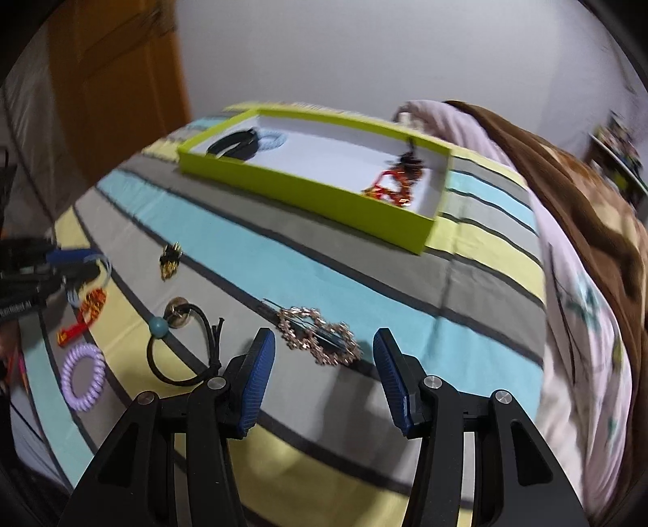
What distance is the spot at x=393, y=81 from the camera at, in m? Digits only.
0.946
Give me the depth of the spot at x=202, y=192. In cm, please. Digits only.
22.0
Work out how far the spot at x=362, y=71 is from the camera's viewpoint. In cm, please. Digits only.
91.5
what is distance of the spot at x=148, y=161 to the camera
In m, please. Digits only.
0.284
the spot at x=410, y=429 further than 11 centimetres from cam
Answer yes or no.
No
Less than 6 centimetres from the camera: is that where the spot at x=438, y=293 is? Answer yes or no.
No
